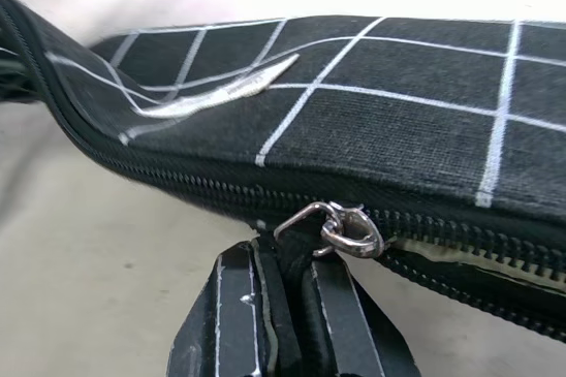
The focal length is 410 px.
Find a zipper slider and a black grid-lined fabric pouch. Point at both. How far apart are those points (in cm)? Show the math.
Zipper slider: pixel (365, 244), depth ~ 7.5 cm
Black grid-lined fabric pouch: pixel (425, 125), depth ~ 8.1 cm
Offset in the image plane ~ 2.7 cm
Depth offset = 8.1 - 7.5 = 0.6 cm
Straight-line distance = sqrt(offset in the image plane**2 + depth offset**2) = sqrt(2.7**2 + 0.6**2) = 2.8 cm
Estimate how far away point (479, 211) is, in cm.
6.9
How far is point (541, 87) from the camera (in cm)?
8.9
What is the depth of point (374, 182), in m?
0.074
